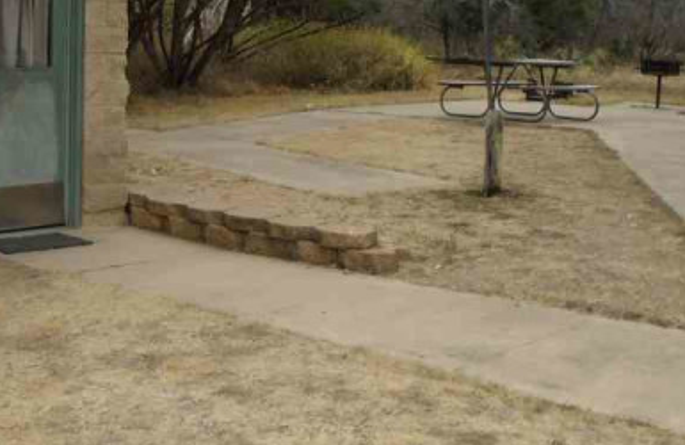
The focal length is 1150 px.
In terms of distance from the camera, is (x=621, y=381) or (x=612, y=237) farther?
(x=612, y=237)

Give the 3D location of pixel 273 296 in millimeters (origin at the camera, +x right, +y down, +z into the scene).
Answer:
(-402, 424, 6700)

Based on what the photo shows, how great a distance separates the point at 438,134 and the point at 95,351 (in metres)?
10.7

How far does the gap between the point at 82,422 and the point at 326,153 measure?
8.82 metres

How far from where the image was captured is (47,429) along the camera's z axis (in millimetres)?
4465

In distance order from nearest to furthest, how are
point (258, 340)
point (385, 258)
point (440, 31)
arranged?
point (258, 340), point (385, 258), point (440, 31)

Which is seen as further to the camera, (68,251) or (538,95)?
(538,95)

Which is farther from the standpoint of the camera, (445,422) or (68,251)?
(68,251)

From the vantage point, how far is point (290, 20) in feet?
83.2

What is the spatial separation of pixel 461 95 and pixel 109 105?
1634 cm

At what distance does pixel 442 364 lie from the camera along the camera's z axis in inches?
212

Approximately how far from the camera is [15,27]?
8273 mm

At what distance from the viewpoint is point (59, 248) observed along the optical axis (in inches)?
316

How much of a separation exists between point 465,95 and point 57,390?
20.2 metres

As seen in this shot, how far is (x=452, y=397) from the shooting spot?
16.0 ft

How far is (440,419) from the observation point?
4.62 metres

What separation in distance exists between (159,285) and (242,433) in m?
2.65

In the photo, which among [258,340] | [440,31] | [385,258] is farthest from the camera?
[440,31]

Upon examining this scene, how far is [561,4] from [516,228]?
27.5 m

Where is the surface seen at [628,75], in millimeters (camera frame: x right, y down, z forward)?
(7585, -3888, 30194)

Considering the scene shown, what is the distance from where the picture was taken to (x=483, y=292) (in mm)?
6829

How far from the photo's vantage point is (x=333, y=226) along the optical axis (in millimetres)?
7709

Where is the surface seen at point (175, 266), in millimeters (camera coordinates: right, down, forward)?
(-1094, 281, 7544)
